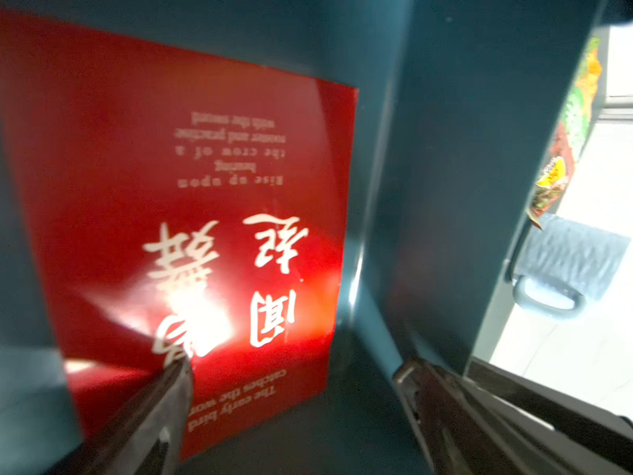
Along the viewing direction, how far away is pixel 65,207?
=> 5.9 centimetres
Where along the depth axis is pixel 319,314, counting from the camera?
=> 12.2 centimetres
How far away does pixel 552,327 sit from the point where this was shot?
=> 46.3 centimetres
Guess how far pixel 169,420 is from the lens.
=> 8.1 centimetres
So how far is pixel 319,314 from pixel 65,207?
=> 9.5 centimetres
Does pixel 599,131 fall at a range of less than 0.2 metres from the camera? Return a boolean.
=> false
